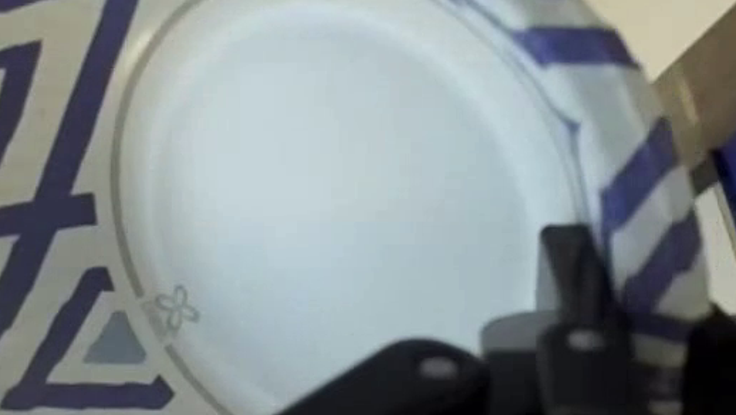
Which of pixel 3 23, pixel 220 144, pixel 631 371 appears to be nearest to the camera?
pixel 631 371

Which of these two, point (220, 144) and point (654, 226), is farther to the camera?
point (220, 144)

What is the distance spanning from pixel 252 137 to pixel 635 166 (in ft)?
0.31

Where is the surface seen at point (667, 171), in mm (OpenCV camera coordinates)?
(40, -5, 139)

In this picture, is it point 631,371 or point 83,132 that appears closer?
point 631,371

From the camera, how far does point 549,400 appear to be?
112 mm

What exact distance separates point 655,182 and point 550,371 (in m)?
0.04

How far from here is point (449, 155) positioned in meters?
0.19

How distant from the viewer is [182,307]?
0.23m

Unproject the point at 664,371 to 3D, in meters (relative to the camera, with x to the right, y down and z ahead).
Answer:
(0.040, 0.022, 0.139)

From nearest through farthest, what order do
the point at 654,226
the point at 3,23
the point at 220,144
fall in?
the point at 654,226 → the point at 3,23 → the point at 220,144

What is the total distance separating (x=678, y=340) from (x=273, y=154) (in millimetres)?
99

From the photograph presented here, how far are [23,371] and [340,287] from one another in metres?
0.07

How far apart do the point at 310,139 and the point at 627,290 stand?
86mm

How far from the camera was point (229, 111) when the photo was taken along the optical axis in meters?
0.21

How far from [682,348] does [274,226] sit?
0.331 ft

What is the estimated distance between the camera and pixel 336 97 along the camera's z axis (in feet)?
0.66

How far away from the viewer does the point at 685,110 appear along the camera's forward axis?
104.37 inches

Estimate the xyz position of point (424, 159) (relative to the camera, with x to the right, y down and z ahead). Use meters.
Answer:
(0.011, -0.009, 0.197)

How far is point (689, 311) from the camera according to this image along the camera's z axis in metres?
0.14

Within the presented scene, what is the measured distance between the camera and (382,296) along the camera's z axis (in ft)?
0.69

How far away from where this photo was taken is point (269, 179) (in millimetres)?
214

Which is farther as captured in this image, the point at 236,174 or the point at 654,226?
the point at 236,174
